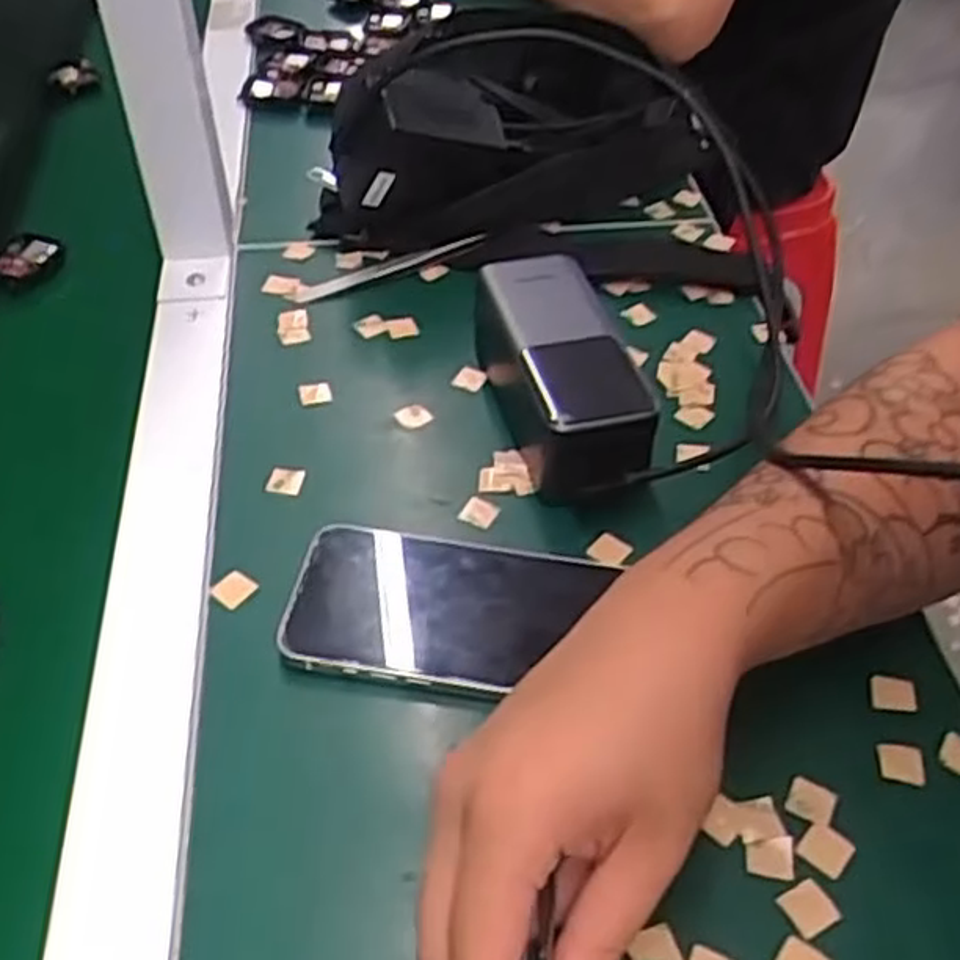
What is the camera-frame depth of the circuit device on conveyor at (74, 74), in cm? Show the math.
Opposite edges: (51, 85), (96, 68)
True span parallel to the image plane ≈ 3.7 cm
Span in the image = sqrt((96 - 51)^2 + (85 - 68)^2) = 48 px
Focal length ≈ 1020 px
Distance from the camera = focal length * true span / span in the image = 1020 * 3.7 / 48 = 78.6 cm
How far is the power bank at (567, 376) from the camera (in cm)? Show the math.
Opposite edges: (512, 260), (610, 484)
True span parallel to the image plane ≈ 12.0 cm
Span in the image = sqrt((610 - 512)^2 + (484 - 260)^2) = 244 px
Distance from the camera = focal length * true span / span in the image = 1020 * 12.0 / 244 = 50.2 cm
